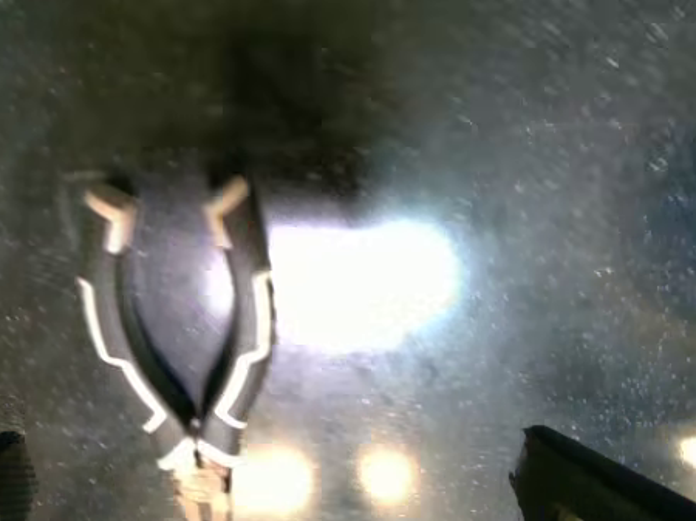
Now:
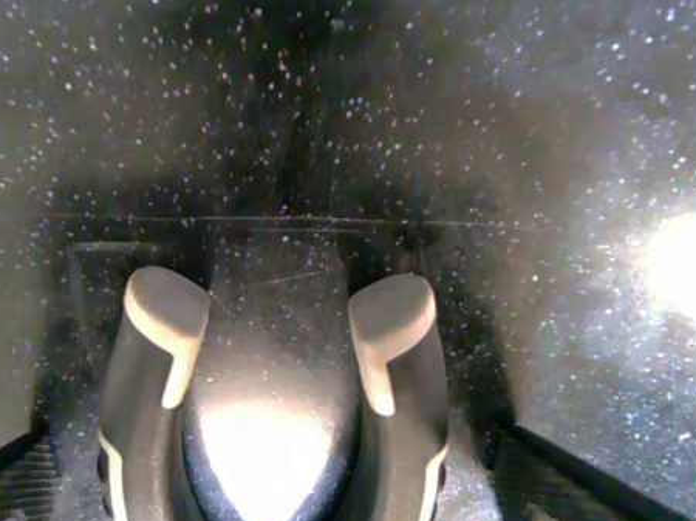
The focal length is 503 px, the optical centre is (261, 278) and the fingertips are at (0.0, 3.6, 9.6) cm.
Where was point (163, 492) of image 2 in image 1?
[114, 304]
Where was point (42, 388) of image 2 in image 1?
[48, 266]
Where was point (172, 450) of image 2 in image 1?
[119, 280]
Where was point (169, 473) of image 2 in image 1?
[118, 294]
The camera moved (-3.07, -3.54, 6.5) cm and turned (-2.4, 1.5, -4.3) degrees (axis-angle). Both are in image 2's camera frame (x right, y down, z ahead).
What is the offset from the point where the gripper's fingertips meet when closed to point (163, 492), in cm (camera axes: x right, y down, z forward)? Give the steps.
Same point in image 1: (114, 304)
Lens distortion: small
Without the rotation = (114, 304) rotated by (2.4, -1.5, 4.3) degrees = (99, 271)
Disparity in y = 271 − 492 = -221 px
Pixels from centre = 271 − 278 = -7 px
Depth = (focal length × move down − pixels from centre × move ahead) ÷ disparity = (503 × (-3.54) − (-7) × 6.5) ÷ (-221) = (-1780.62 − (-45.5)) ÷ (-221) = -1735.12 ÷ (-221) = 7.9 cm
Right of the camera = (x − centre x) × depth ÷ focal length = (163 − 261) × 7.9 ÷ 503 = -1.5 cm
Down from the camera = (y − centre y) × depth ÷ focal length = (492 − 278) × 7.9 ÷ 503 = 3.4 cm
From the fingertips = (right, down, depth) − fingertips = (-1.5, 3.4, 7.9) − (0.0, 3.6, 9.6) = (-1.5, -0.2, -1.7) cm
Between the fingers? maybe
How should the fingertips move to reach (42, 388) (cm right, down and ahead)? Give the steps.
Same point in image 1: (48, 266)
Lens distortion: small
Without the rotation = (48, 266) rotated by (2.4, -1.5, 4.3) degrees = (34, 228)
Disparity in y = 228 − 388 = -160 px
Pixels from centre = 228 − 278 = -50 px
Depth = (focal length × move down − pixels from centre × move ahead) ÷ disparity = (503 × (-3.54) − (-50) × 6.5) ÷ (-160) = (-1780.62 − (-325)) ÷ (-160) = -1455.62 ÷ (-160) = 9.1 cm
Right of the camera = (x − centre x) × depth ÷ focal length = (42 − 261) × 9.1 ÷ 503 = -4.0 cm
Down from the camera = (y − centre y) × depth ÷ focal length = (388 − 278) × 9.1 ÷ 503 = 2.0 cm
From the fingertips = (right, down, depth) − fingertips = (-4.0, 2.0, 9.1) − (0.0, 3.6, 9.6) = (-4.0, -1.6, -0.5) cm
Between the fingers? maybe
